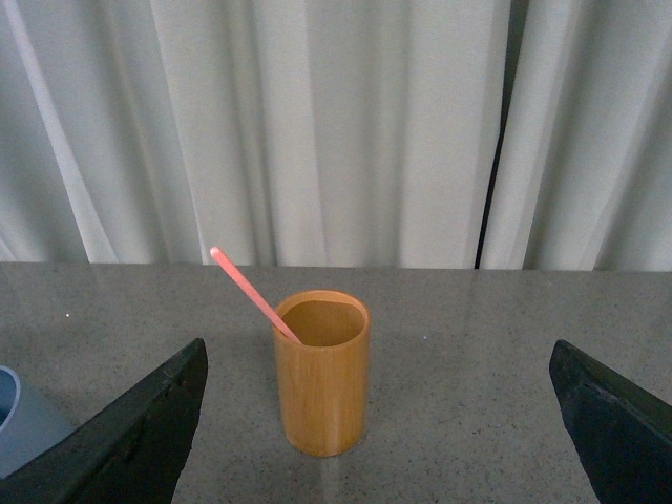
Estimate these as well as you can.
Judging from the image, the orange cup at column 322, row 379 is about fifteen centimetres long.
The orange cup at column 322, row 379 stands thirteen centimetres high.
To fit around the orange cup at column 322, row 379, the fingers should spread seven centimetres.
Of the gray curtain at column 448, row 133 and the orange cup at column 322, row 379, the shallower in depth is the orange cup.
